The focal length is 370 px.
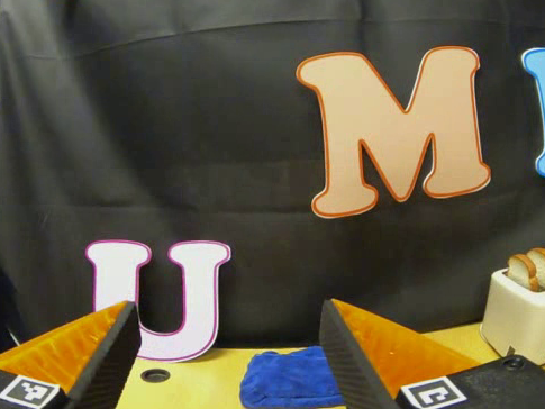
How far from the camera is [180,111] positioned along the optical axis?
23.56 inches

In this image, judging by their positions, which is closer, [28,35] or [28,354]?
[28,354]

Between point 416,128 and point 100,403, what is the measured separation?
2.019 ft

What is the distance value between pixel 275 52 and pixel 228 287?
0.495m

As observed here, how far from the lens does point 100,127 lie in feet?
2.010

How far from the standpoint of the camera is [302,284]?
2.152 feet

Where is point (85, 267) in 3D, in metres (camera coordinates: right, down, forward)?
(-0.379, 0.164, 0.668)

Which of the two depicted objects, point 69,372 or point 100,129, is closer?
point 69,372

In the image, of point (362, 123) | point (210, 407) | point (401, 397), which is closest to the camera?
point (401, 397)

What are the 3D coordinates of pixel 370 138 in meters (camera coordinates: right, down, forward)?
(0.168, -0.122, 0.586)

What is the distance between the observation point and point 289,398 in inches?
18.88

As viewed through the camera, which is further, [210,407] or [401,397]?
[210,407]

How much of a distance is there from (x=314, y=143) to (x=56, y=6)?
685mm

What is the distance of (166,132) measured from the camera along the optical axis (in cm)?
60.7

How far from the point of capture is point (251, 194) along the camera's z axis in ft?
2.050

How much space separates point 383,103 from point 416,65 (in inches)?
4.37

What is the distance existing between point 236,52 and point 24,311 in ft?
2.659

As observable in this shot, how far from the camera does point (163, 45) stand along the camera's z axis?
0.576 m

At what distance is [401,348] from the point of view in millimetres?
111

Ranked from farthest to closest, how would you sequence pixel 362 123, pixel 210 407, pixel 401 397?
pixel 362 123, pixel 210 407, pixel 401 397

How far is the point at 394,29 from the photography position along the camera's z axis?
0.560 m

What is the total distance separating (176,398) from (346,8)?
2.717 ft

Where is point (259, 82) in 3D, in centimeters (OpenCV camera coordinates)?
(-2.1, -23.6, 58.2)
